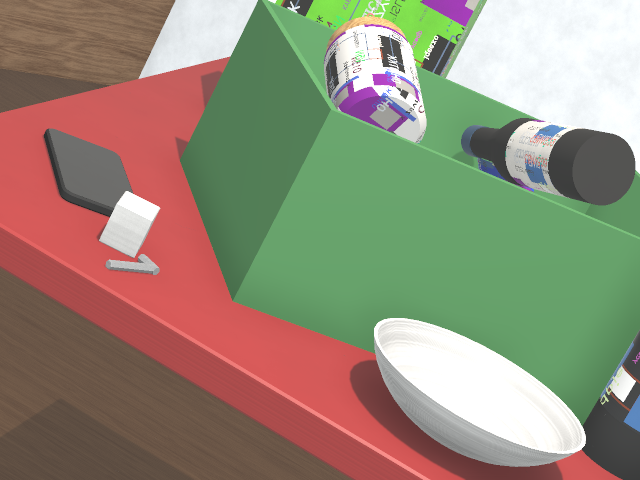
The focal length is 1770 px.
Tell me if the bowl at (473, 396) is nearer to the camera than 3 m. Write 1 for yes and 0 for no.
1
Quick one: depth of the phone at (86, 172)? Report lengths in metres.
1.45 m
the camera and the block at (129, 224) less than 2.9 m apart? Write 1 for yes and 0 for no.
1
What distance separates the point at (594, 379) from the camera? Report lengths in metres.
1.46 m
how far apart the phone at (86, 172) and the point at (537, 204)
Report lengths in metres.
0.37 m
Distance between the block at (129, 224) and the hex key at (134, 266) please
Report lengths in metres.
0.04 m
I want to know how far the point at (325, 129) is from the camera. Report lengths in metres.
1.32 m
